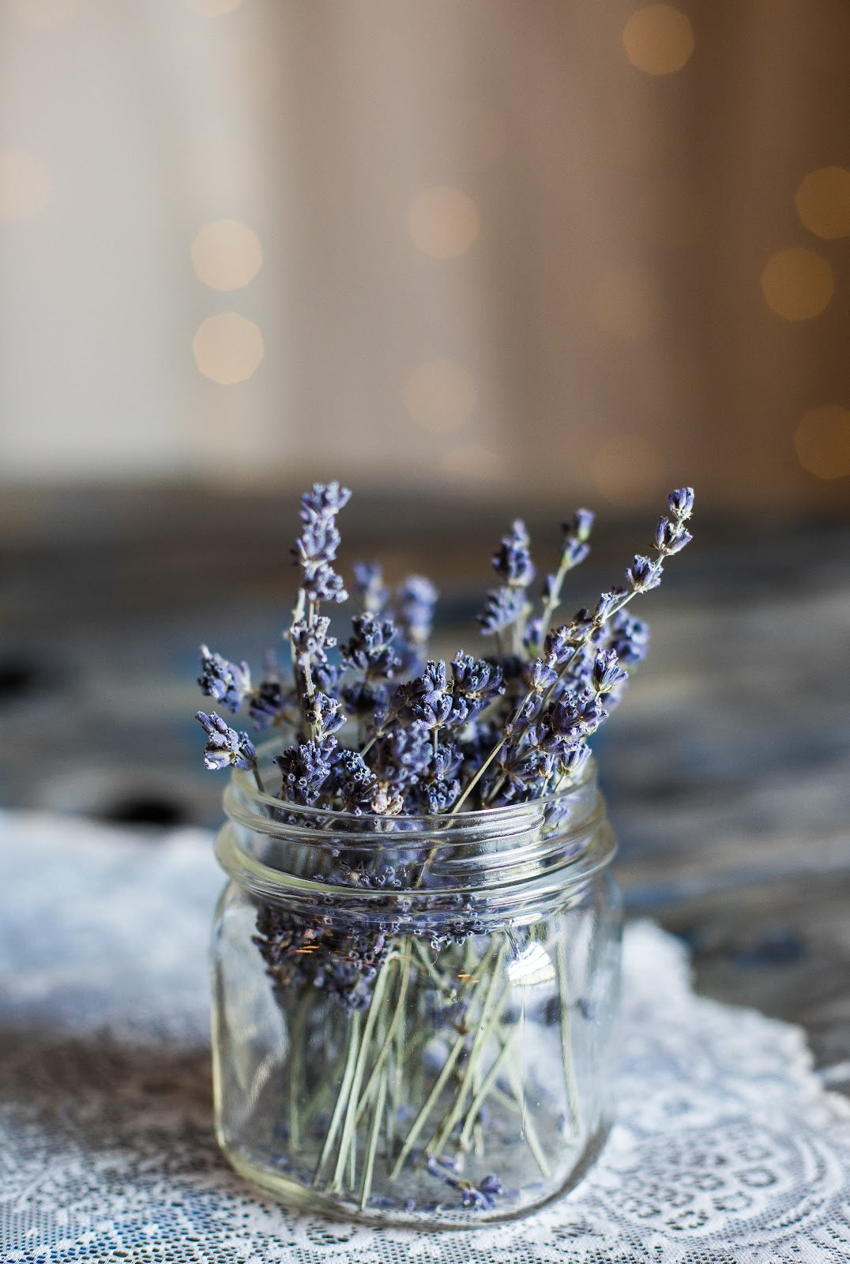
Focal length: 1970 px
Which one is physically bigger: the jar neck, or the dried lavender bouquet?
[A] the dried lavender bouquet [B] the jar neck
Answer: A
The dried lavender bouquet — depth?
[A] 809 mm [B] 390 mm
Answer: B
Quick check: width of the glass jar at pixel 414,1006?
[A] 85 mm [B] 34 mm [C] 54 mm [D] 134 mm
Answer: A
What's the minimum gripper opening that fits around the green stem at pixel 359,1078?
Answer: 2 mm
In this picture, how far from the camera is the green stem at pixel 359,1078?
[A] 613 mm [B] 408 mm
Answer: B
